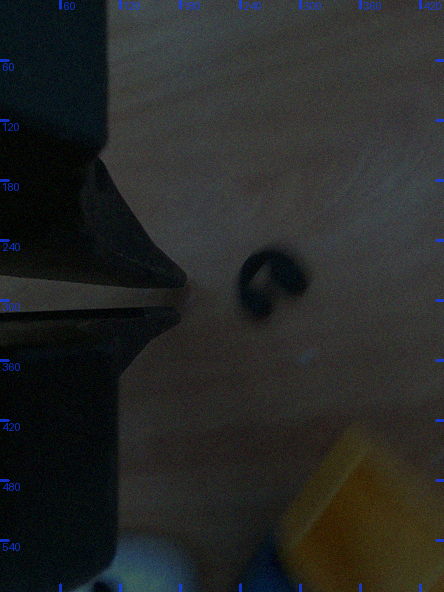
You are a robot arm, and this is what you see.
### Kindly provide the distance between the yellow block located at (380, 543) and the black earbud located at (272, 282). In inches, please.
3.3

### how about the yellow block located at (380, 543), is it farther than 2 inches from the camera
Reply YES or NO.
YES

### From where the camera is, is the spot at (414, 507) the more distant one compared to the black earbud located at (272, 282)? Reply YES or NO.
NO

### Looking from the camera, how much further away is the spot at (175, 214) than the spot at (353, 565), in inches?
2.8

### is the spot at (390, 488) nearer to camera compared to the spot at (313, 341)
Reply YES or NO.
YES

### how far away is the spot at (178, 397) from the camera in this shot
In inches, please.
5.8

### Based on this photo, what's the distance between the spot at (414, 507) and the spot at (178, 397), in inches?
3.5

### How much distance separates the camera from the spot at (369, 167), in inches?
5.4

